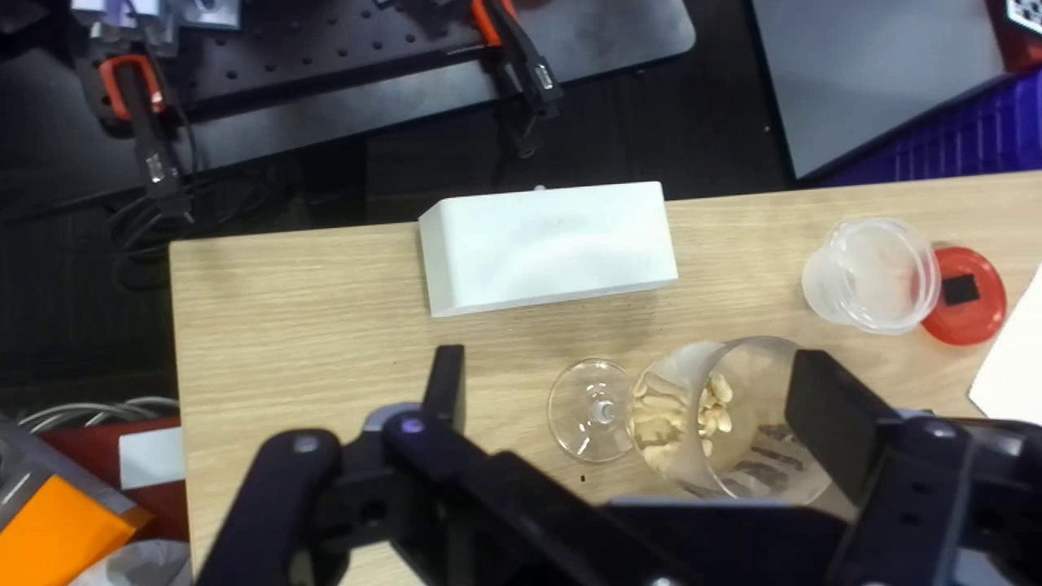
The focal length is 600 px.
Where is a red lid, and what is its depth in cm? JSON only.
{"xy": [964, 322], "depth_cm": 56.4}
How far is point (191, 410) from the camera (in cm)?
39.7
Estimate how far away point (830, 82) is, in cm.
130.3
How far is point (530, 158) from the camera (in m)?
0.53
